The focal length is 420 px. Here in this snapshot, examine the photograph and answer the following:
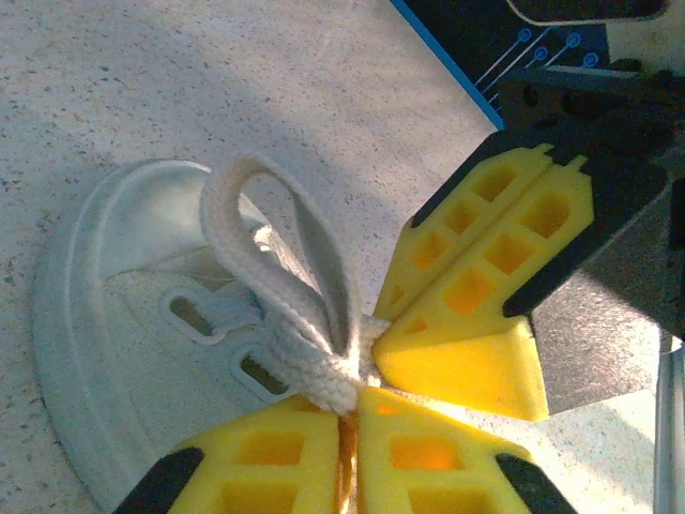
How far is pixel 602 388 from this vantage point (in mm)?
97

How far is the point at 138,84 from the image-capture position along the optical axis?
0.241 m

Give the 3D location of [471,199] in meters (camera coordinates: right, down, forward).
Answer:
(0.033, -0.014, 0.106)

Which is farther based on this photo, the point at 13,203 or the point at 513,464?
the point at 13,203

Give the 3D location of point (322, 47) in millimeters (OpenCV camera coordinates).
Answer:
(-19, -205, 407)

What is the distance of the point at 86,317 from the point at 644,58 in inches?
6.64

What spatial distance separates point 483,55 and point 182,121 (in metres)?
0.575

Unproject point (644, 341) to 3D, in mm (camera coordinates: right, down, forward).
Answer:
(68, 19, 93)

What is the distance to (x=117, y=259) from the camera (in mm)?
131

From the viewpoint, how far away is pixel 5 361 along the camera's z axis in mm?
140

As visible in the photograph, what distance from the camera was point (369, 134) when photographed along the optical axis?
36.9 cm

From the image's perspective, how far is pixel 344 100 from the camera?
37.6 cm

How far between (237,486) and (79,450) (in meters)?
0.096

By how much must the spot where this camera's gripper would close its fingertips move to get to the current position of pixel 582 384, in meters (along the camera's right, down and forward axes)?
(0.053, -0.005, 0.000)

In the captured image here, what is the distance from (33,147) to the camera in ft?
0.607

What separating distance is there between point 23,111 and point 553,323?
0.764ft

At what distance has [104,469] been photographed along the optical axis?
0.388 feet

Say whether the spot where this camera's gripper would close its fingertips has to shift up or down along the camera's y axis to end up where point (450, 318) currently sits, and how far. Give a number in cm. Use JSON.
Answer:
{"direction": "up", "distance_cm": 2.1}

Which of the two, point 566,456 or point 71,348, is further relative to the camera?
point 566,456

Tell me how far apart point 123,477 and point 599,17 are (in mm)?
170

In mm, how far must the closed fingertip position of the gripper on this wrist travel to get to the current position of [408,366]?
17

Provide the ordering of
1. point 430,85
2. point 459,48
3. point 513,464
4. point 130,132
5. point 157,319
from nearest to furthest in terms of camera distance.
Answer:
1. point 513,464
2. point 157,319
3. point 130,132
4. point 430,85
5. point 459,48

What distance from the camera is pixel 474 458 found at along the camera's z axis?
0.204 feet

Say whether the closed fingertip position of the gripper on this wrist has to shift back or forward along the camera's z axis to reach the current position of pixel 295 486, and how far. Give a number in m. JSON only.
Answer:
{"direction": "back", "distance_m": 0.035}

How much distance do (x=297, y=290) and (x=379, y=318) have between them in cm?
2.4

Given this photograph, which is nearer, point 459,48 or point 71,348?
point 71,348

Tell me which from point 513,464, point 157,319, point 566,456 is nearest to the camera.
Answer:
point 513,464
